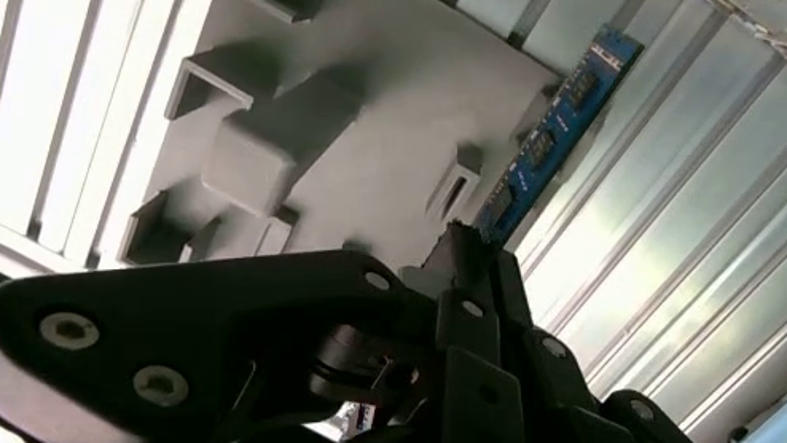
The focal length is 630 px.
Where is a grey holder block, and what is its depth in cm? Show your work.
Position in the image: (266, 145)
Endpoints: (246, 110), (310, 165)
Size in the image = sqrt((310 - 246)^2 + (165 - 110)^2) = 84 px
Real size: about 2.9 cm
Distance = focal length * real size / size in the image = 630 * 2.9 / 84 = 21.8 cm
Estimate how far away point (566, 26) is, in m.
0.317
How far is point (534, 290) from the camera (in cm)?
39.0
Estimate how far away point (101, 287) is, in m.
0.083
